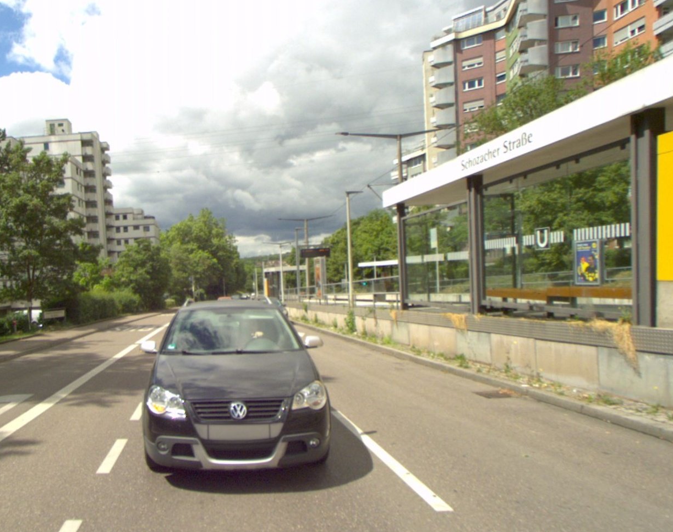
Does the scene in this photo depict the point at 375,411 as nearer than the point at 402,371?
Yes

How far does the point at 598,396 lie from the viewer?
736 centimetres

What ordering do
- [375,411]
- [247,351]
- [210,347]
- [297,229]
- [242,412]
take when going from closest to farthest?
[242,412]
[247,351]
[210,347]
[375,411]
[297,229]

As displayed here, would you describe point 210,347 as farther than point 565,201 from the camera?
No

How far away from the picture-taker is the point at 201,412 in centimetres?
366

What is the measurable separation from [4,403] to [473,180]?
29.4 ft

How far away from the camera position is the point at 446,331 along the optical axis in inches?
441

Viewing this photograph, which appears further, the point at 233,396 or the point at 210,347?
the point at 210,347

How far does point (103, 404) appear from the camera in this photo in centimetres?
722

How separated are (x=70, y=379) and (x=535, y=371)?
8.47 metres

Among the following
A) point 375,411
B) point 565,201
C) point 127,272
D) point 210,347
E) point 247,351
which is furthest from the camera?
point 127,272

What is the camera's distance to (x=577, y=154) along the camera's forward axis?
8.30 metres

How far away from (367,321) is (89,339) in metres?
11.4

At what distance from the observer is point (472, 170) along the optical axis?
9.86 m

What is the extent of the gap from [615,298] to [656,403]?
1.61 m

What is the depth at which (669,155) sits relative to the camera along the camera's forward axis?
6.38 meters

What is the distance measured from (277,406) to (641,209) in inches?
195

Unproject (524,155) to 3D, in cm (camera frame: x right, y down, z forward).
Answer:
(252, -156, 847)

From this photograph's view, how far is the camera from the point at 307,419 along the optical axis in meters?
4.06

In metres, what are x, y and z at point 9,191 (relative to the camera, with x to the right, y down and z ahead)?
(-15.65, -3.73, 21.17)

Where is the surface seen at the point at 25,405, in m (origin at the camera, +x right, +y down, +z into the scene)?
(-5.02, 2.24, 7.00)

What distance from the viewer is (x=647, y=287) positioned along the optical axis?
6700 mm

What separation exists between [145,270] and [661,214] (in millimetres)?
45478
